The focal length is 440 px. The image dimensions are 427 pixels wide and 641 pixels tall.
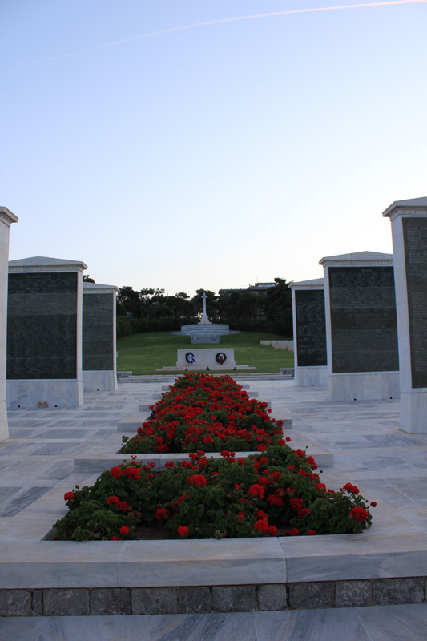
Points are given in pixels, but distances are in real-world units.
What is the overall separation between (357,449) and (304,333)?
34.0ft

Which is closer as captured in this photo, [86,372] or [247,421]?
[247,421]

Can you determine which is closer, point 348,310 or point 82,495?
point 82,495

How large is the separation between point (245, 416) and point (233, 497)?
11.7ft

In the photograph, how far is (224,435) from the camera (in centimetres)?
566

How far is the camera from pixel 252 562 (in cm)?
273

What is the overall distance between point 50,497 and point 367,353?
1047 centimetres

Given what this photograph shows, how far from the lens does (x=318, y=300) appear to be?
1702cm

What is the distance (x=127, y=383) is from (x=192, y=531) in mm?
18606

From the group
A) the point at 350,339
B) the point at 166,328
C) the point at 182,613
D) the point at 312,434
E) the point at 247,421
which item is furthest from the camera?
the point at 166,328

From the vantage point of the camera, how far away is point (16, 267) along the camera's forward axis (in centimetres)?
1303

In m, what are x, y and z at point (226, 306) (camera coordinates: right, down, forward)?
(2.17, -2.37, 74.56)

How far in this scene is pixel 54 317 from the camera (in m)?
13.0

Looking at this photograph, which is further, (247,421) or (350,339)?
(350,339)

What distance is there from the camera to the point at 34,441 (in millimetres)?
7902

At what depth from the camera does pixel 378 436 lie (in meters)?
7.77

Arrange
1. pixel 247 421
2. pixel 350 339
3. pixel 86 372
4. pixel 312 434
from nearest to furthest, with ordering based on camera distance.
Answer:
pixel 247 421, pixel 312 434, pixel 350 339, pixel 86 372

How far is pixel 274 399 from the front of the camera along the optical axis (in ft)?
43.1

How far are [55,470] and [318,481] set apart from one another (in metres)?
3.71

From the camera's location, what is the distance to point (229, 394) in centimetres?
868

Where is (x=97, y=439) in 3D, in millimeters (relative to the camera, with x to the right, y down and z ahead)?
(-2109, 2160, 8000)

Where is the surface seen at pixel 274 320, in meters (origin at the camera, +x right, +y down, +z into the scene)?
(8.29, 0.05, 59.97)

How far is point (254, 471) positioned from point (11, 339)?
11.0 metres
